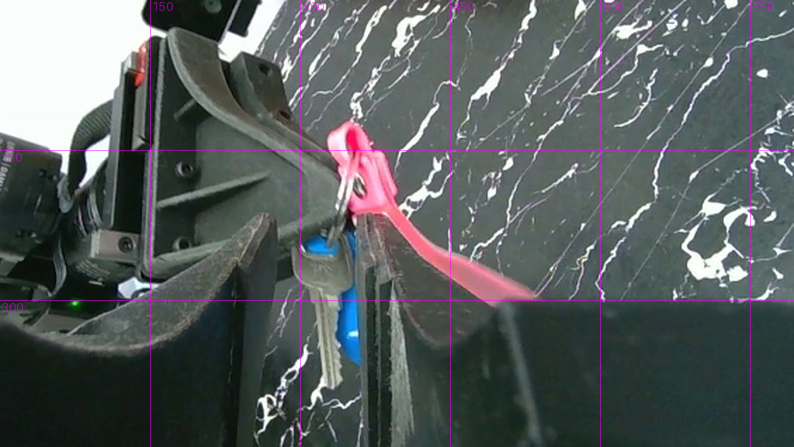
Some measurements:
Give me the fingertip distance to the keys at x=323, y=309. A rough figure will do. 39 mm, roughly.
